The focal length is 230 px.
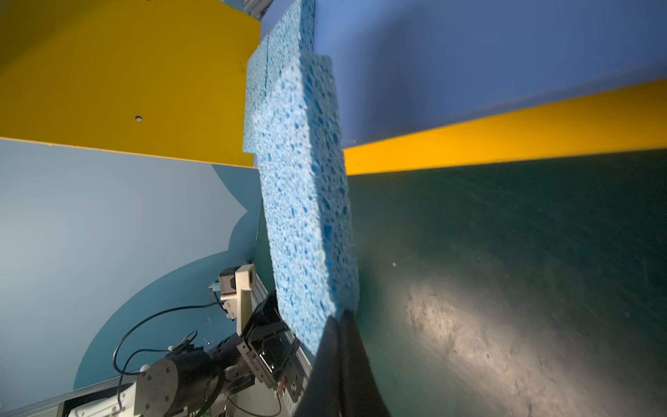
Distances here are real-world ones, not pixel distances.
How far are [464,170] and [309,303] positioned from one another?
0.215m

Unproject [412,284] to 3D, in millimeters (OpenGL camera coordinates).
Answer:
(94, -104, -285)

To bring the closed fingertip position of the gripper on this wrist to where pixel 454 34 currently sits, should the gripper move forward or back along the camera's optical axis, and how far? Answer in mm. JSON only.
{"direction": "forward", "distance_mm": 19}

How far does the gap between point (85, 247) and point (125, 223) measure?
0.090 m

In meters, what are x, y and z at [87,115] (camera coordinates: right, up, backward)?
(-0.248, 0.072, -0.232)

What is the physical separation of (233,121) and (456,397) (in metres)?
0.395

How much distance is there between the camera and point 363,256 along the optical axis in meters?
0.352

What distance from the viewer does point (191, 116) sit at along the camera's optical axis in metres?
0.286

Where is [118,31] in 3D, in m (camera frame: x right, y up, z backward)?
(-0.231, 0.161, -0.248)

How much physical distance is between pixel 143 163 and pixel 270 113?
637mm

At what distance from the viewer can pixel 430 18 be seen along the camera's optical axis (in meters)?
0.124

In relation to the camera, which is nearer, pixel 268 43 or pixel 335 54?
pixel 335 54

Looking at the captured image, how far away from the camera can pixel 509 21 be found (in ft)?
0.317

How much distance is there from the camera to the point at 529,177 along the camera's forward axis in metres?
0.201

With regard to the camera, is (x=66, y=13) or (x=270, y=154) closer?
(x=270, y=154)

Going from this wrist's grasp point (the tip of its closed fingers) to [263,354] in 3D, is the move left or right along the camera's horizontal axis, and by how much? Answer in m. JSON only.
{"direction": "left", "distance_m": 0.092}

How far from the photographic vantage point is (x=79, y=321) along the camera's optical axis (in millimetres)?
586

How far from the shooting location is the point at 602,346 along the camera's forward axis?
164mm

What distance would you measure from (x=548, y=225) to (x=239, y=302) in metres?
0.366

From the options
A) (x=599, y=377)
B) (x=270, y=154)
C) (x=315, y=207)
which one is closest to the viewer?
(x=315, y=207)

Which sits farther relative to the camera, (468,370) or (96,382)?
(96,382)

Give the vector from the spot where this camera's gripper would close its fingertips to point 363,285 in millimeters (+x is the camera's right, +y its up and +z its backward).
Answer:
(44, -78, -255)

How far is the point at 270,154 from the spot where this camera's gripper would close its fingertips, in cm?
7.9

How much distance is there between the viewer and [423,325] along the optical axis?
0.886ft

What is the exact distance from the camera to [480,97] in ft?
0.343

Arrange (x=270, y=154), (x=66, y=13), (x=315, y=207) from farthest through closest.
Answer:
(x=66, y=13) > (x=270, y=154) > (x=315, y=207)

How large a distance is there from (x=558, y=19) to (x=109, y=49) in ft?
1.196
